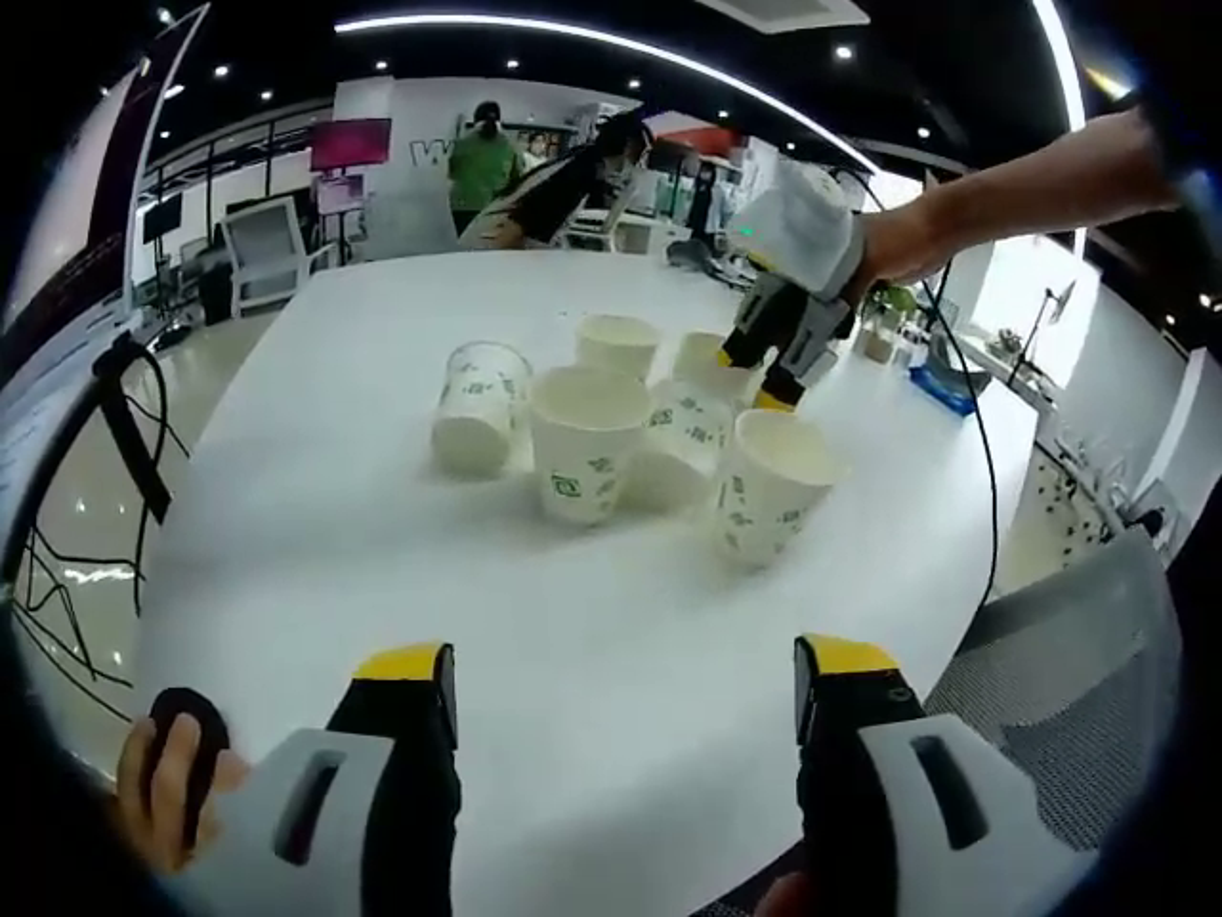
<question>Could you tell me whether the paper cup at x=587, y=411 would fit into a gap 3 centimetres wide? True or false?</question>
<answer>False</answer>
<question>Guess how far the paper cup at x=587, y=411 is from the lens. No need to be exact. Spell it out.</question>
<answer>Twenty-five centimetres</answer>
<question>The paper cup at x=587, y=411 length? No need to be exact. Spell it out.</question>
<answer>Ten centimetres</answer>
